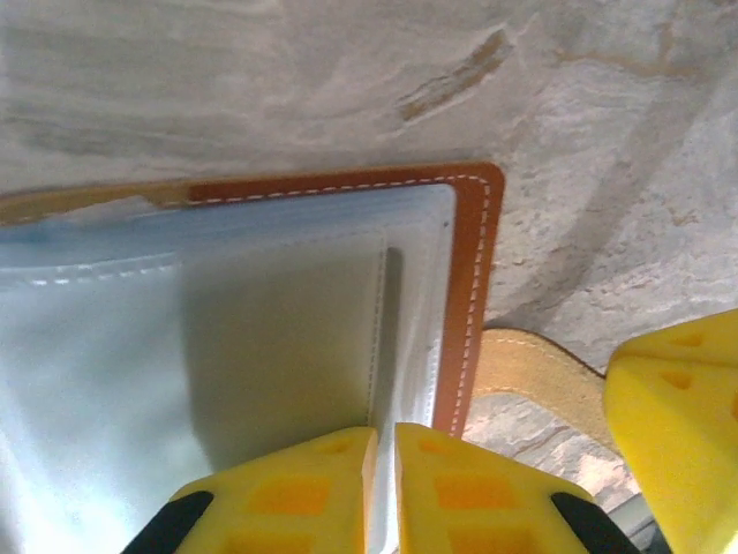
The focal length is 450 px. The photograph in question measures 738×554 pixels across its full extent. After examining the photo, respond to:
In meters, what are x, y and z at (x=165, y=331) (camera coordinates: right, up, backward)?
(-0.029, -0.007, -0.062)

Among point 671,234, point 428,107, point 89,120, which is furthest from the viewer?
point 671,234

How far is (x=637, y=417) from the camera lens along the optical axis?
0.292 feet

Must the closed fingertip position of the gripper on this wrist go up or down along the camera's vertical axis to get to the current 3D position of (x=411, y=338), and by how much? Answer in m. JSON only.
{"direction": "up", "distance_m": 0.023}

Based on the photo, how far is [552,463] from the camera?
0.523 ft

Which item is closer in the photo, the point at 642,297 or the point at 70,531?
the point at 70,531

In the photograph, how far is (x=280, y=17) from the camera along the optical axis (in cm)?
6.3

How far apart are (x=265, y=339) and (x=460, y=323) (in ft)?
0.15

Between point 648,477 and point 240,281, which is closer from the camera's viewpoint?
point 240,281

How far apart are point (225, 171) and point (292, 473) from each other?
0.05 metres

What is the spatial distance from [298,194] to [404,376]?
4.2 centimetres

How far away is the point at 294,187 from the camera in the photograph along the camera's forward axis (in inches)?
2.86

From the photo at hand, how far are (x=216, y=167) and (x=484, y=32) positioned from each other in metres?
0.05

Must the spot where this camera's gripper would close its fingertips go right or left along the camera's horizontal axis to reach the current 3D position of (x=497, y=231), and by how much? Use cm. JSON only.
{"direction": "right", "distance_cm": 2.5}

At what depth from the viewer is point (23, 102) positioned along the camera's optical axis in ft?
0.18

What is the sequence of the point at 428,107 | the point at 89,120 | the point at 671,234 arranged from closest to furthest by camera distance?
the point at 89,120 → the point at 428,107 → the point at 671,234

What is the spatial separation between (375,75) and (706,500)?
8.7 centimetres

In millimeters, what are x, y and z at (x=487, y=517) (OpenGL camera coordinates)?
(14, -31, -57)

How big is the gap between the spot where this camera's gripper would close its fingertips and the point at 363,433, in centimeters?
1.3

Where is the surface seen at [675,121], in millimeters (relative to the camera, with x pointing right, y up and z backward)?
(73, 38, -108)

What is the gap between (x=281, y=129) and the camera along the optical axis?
7.0 cm

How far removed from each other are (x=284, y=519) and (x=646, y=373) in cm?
7.4

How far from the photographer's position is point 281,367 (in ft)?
0.24

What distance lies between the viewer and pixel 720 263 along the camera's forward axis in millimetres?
149

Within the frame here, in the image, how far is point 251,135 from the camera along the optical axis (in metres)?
0.07

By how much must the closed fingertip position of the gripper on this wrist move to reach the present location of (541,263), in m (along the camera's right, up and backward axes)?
(0.039, 0.038, -0.017)

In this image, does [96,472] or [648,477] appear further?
[648,477]
